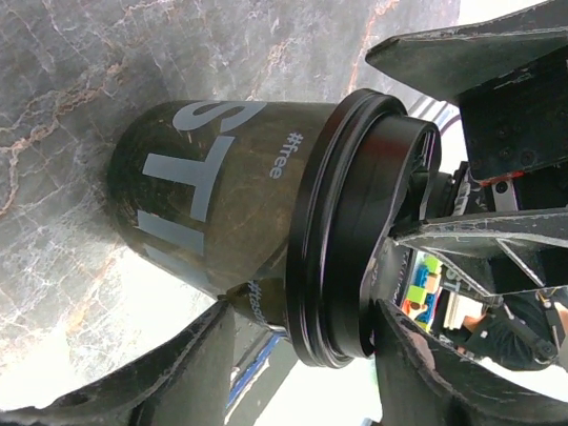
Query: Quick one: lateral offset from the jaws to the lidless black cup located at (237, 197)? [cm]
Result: 1.8 cm left.
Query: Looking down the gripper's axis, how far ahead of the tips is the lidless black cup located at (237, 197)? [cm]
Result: Approx. 1.5 cm.
